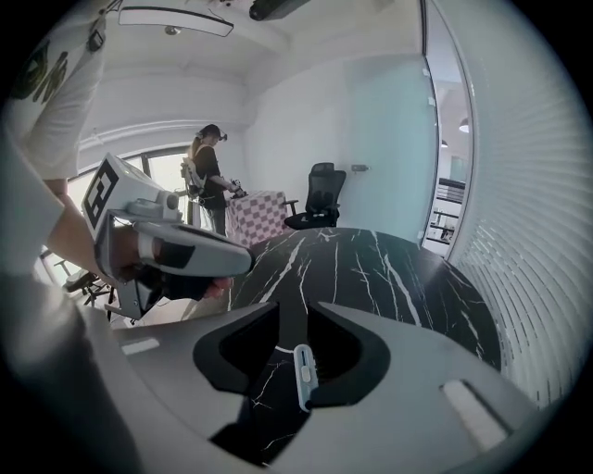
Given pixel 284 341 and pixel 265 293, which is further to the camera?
pixel 265 293

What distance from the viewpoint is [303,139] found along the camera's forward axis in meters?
1.71

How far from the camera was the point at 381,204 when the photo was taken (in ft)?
4.69

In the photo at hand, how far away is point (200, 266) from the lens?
3.49 inches

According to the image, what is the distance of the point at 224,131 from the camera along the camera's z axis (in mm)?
2207

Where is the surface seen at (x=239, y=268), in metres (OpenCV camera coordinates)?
(-0.046, 0.026, 0.106)

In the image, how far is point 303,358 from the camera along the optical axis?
174 mm

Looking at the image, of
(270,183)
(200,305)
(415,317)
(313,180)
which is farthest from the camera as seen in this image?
(270,183)

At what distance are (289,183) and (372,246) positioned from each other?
6.299 feet

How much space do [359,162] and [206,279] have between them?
1737 mm

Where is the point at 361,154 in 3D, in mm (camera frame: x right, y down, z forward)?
(723, -902, 1348)

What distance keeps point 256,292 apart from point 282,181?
2.16 metres

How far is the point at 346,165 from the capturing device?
1.51m

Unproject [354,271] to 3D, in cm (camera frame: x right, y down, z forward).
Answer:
(16.2, 10.3, 37.1)

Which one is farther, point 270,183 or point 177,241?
point 270,183

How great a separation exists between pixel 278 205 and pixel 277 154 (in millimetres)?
1053

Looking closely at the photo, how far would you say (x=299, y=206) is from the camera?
7.130 ft

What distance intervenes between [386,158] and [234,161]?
8.892 feet

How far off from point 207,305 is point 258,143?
9.015 feet

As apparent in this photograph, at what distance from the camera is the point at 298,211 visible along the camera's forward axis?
2219 millimetres

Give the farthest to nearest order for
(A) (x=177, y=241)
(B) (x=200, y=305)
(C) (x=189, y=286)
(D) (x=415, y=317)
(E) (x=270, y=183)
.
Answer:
(E) (x=270, y=183), (B) (x=200, y=305), (D) (x=415, y=317), (C) (x=189, y=286), (A) (x=177, y=241)

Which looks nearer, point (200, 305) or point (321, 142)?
point (200, 305)

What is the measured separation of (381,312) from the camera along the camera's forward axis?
245 millimetres
